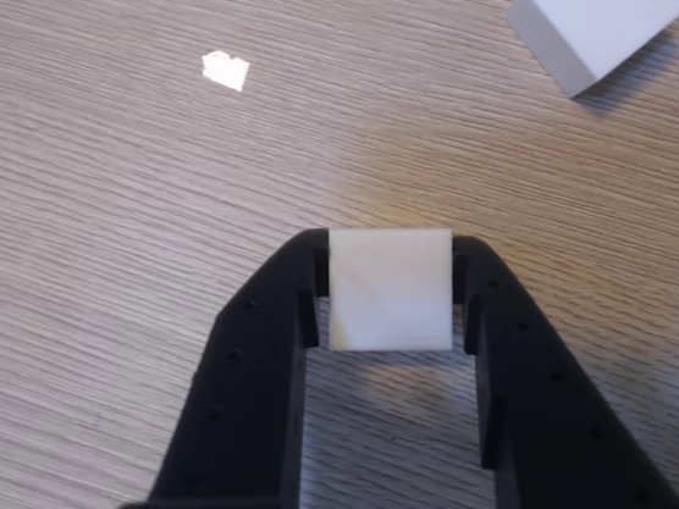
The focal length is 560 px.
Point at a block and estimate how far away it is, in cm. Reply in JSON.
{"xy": [388, 289], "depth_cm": 12.2}
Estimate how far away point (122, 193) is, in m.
0.141
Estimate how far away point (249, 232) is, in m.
0.144
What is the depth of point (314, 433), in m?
0.135
